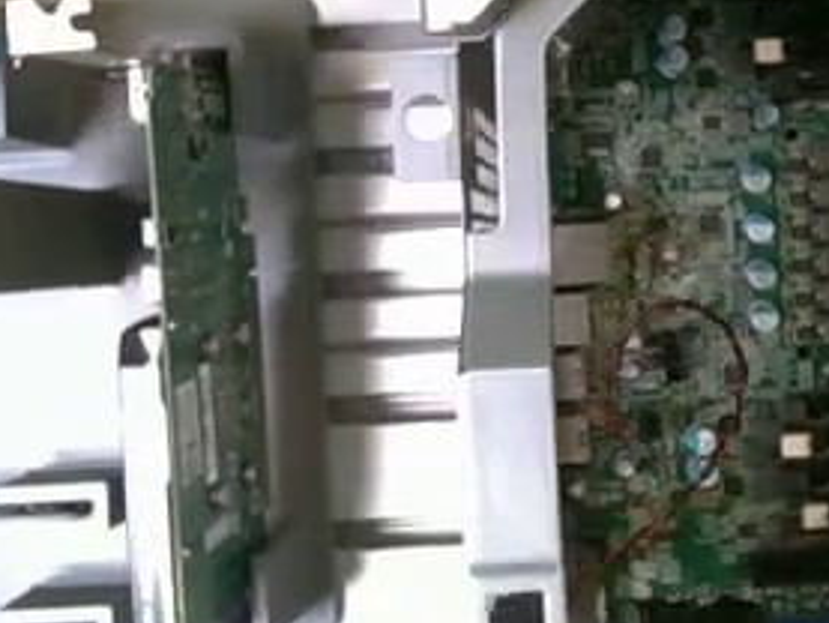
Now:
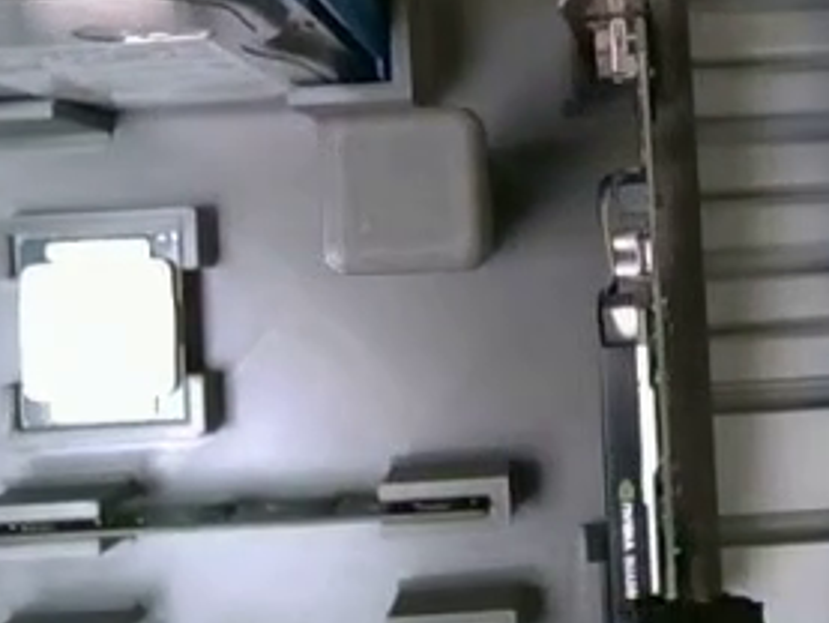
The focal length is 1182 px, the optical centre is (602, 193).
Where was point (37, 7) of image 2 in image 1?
out of view
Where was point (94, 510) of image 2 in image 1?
out of view
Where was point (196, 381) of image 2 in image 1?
out of view
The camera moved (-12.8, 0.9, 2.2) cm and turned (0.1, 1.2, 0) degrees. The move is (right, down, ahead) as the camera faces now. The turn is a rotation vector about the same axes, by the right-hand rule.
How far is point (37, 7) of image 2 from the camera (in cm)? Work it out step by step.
In image 1: out of view, so can't triangulate
Depth by eye ≈ 21.5 cm
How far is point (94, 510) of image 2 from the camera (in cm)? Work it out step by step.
In image 1: out of view, so can't triangulate
Depth by eye ≈ 31.8 cm
